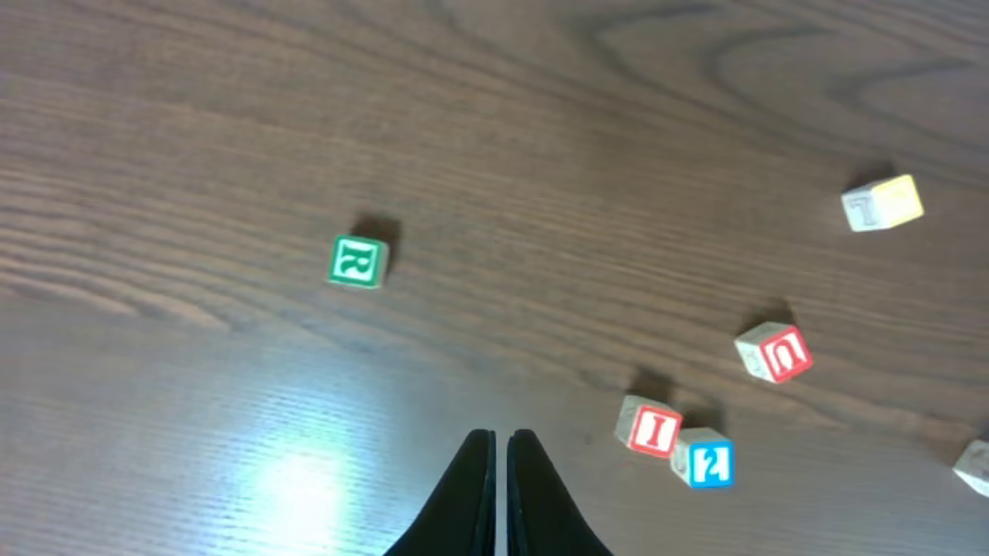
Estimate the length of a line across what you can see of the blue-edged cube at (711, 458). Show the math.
True size ≈ 3.9 cm
Opposite edges: (672, 458), (734, 458)
Size in the image = 734 - 672 = 62 px
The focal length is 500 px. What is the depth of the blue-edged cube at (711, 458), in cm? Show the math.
Distance = focal length × true size / size in the image = 500 × 3.9 / 62 = 31.5 cm
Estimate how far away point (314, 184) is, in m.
0.340
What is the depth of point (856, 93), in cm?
36.7
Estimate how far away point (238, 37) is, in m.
0.336
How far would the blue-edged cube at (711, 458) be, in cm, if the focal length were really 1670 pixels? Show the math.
Distance = focal length × true size / size in the image = 1670 × 3.9 / 62 = 105.0 cm
